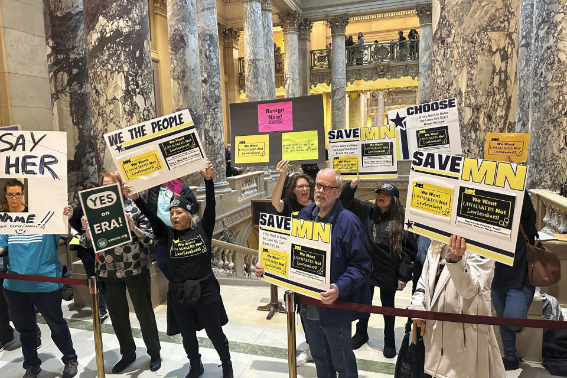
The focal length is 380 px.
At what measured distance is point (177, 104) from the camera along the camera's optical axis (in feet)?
30.5

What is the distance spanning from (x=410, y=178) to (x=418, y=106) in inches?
64.1

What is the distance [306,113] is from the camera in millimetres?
4246

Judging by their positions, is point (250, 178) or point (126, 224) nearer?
point (126, 224)

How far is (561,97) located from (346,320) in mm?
6629

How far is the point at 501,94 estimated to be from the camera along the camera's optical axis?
3502 millimetres

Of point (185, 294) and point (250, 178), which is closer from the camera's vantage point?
point (185, 294)

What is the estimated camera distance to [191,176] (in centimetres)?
915

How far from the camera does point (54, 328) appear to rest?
377 centimetres

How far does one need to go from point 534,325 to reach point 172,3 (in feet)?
31.8

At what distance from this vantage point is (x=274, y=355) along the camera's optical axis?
4.13 m

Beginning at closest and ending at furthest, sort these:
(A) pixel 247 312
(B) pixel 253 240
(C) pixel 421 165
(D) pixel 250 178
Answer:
(C) pixel 421 165, (A) pixel 247 312, (D) pixel 250 178, (B) pixel 253 240

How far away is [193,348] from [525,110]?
9985 mm

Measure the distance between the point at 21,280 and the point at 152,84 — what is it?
2.95 m

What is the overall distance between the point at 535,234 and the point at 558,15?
5705mm

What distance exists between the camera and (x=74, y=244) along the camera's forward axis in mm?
4867

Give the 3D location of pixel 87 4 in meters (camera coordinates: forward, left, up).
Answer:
(4.89, 2.54, 2.38)

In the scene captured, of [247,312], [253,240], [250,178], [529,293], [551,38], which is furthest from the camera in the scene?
[253,240]

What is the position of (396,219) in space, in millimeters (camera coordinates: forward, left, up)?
(3840, -1146, -308)

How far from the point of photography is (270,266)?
9.68 feet

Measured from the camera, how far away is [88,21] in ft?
16.2

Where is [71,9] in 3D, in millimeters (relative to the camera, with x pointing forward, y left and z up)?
(7301, 4091, 3453)

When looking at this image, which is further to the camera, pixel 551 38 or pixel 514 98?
pixel 551 38
